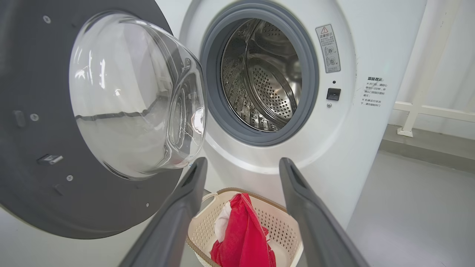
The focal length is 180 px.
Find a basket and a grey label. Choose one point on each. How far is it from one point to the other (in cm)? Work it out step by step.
Basket: at (279, 223), depth ≈ 51.2 cm
Grey label: at (325, 34), depth ≈ 31.1 cm
Offset across the image ≈ 42.5 cm
Depth offset = 51.2 - 31.1 = 20.1 cm
Total distance = sqrt(offset across the image^2 + depth offset^2) = sqrt(42.5^2 + 20.1^2) = 47.0 cm
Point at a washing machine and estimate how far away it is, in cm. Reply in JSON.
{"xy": [284, 69], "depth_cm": 70.6}
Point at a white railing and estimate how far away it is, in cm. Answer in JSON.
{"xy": [416, 108], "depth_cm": 86.8}
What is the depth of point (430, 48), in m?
0.787
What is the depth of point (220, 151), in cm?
59.6
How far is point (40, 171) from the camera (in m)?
0.180
